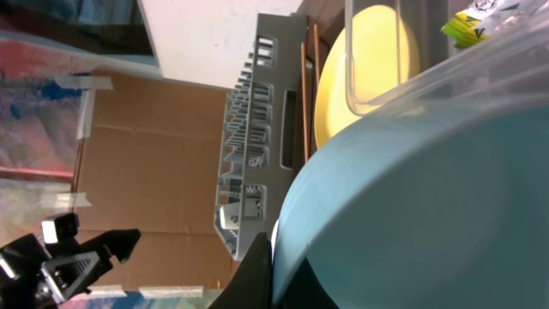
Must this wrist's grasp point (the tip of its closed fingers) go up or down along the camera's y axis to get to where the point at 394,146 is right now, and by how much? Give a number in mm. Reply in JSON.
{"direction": "up", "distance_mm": 36}

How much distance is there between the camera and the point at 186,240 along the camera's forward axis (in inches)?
42.41

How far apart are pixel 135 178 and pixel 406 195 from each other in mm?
1104

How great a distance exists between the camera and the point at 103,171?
1.03 metres

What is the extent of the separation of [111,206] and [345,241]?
111.3cm

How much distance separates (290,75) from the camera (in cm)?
52.8

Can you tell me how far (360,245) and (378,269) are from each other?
1.8 centimetres

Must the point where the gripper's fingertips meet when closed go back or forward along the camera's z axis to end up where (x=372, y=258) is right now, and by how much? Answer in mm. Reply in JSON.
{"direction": "forward", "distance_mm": 25}

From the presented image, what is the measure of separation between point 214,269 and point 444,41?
1.10 m

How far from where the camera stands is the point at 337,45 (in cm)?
35.6

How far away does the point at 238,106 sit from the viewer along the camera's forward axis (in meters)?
0.93

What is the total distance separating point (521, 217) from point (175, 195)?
1.09 m

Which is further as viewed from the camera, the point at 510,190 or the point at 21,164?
the point at 21,164

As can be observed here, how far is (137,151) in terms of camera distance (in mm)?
1065

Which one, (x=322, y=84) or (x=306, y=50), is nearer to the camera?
(x=322, y=84)

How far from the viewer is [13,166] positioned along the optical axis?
0.96 m

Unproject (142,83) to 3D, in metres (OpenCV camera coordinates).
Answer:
(-0.512, -0.276, 1.098)

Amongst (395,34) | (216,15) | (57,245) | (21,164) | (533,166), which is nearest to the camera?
(533,166)

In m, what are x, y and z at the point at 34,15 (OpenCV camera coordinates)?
(-0.827, -0.482, 0.963)

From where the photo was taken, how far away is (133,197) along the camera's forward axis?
3.423 feet

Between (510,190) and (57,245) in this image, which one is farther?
(57,245)

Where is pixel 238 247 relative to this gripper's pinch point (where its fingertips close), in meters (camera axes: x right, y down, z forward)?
(-0.056, 0.124, 0.375)

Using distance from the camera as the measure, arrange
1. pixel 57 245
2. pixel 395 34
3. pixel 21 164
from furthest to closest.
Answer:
1. pixel 21 164
2. pixel 57 245
3. pixel 395 34

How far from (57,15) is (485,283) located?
1332 mm

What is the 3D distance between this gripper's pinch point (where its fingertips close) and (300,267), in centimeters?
2.9

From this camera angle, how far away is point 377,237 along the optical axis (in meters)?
0.12

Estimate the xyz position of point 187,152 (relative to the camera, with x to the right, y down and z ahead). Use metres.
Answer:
(-0.337, -0.004, 1.111)
